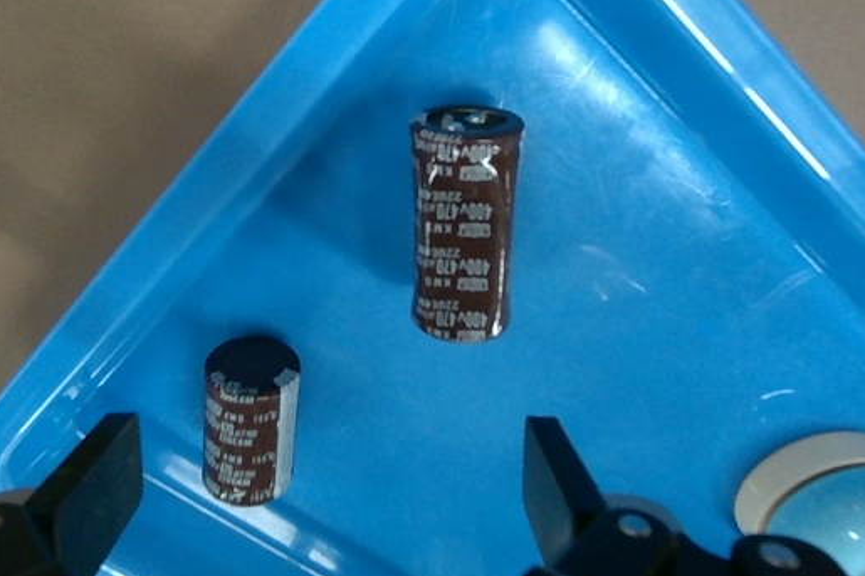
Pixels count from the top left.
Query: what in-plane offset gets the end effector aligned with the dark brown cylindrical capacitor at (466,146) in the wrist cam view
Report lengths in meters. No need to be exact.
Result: To aim the arm at the dark brown cylindrical capacitor at (466,146), jog it 0.03m to the right and 0.08m up.
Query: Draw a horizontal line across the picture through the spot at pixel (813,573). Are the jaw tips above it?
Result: Yes.
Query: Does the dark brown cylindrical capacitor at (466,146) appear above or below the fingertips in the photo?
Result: The dark brown cylindrical capacitor at (466,146) appears above the fingertips in the photo.
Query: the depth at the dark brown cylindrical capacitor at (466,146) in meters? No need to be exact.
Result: Looking through the camera, the dark brown cylindrical capacitor at (466,146) is about 0.16m away.
